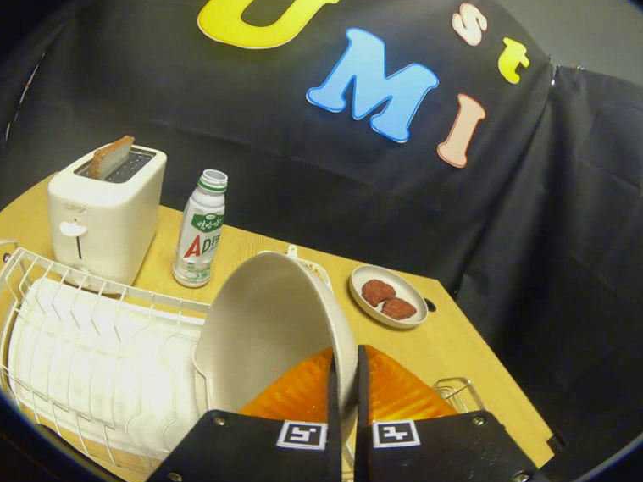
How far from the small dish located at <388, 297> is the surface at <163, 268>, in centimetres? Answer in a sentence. Measured point to point, the surface at <163, 268> and the small dish located at <388, 297> are 45.1 centimetres apart.
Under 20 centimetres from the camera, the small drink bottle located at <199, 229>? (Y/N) N
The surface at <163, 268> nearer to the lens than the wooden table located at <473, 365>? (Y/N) Y
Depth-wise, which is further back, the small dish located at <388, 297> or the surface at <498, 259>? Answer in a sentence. Checking the small dish located at <388, 297> against the surface at <498, 259>, the farther from the camera turns out to be the surface at <498, 259>.
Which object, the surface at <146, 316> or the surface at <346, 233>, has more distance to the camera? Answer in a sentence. Depth comparison of the surface at <146, 316> and the surface at <346, 233>: the farther is the surface at <346, 233>.
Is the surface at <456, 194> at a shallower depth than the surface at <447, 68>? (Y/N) N
